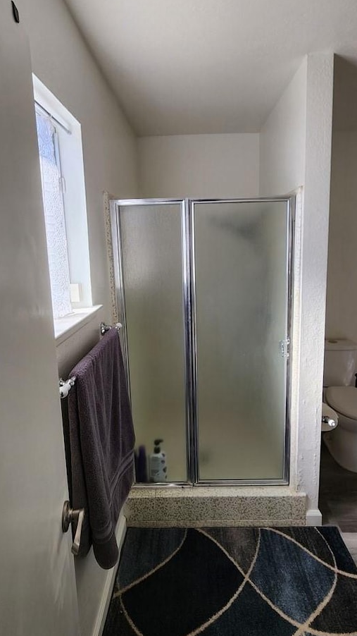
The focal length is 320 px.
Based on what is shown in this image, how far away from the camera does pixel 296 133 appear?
1536 millimetres

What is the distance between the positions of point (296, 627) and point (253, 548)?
375 mm

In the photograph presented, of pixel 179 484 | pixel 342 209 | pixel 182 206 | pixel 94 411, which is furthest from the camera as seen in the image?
pixel 342 209

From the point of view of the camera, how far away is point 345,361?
8.20 feet

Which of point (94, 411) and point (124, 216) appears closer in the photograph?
point (94, 411)

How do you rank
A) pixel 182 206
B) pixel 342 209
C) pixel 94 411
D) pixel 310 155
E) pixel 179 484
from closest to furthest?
pixel 94 411
pixel 310 155
pixel 182 206
pixel 179 484
pixel 342 209

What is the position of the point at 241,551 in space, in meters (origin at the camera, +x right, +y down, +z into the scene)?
(0.32, 1.16, 1.73)

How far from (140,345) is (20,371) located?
4.38ft

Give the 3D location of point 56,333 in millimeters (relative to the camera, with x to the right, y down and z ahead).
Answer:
(-366, 40, 993)

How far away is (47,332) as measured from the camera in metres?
0.69

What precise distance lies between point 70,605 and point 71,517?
0.20m

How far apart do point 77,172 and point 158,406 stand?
1.34m

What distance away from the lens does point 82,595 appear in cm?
119

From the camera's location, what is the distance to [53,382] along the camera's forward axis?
0.73 meters

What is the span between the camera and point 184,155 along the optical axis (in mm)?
2479

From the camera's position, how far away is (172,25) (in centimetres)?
114

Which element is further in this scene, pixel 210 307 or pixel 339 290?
pixel 339 290

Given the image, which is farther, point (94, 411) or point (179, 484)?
point (179, 484)

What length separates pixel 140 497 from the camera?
1.91m

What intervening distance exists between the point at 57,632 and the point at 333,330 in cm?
255

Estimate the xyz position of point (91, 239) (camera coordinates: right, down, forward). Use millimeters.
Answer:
(-378, -350, 1398)

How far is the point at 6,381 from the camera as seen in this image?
52 cm

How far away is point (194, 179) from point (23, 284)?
2.25 metres
